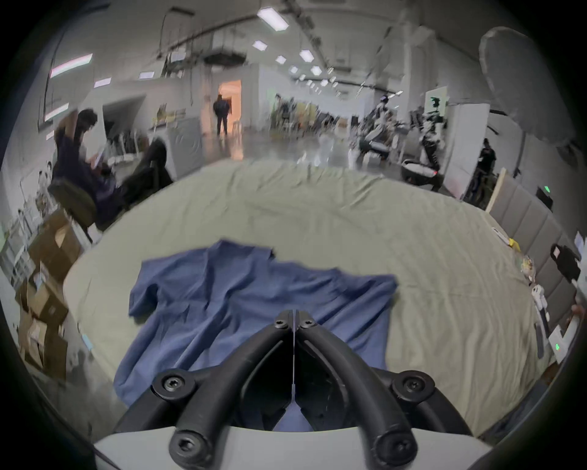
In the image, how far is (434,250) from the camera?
41.1cm

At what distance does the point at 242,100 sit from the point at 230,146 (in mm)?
2975

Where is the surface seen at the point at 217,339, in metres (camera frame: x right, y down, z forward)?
(-0.118, 0.161, 0.224)

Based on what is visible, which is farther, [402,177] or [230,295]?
[402,177]

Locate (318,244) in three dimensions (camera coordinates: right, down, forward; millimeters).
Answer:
(60, 22, 411)

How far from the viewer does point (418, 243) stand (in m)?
0.435

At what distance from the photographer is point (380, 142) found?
3367mm

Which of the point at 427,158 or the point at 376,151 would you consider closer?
the point at 427,158

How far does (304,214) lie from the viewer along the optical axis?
1.677ft

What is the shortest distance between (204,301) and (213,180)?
63.3 centimetres

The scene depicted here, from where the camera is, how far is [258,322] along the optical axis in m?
0.250

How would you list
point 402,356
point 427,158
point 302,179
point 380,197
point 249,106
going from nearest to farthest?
point 402,356 → point 380,197 → point 302,179 → point 427,158 → point 249,106

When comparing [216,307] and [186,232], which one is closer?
[216,307]

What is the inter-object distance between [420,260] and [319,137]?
576.3 cm

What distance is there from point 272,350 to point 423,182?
2938 millimetres

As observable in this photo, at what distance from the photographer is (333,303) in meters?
0.272

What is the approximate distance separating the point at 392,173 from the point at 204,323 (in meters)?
3.344

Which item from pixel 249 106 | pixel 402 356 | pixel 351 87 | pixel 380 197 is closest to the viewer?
pixel 402 356

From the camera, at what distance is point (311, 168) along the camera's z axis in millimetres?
874

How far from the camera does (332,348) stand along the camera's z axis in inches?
2.60

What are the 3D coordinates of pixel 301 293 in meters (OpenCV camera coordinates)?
(0.014, 0.100, 0.290)

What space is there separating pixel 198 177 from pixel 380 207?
844mm

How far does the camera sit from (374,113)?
2899 mm
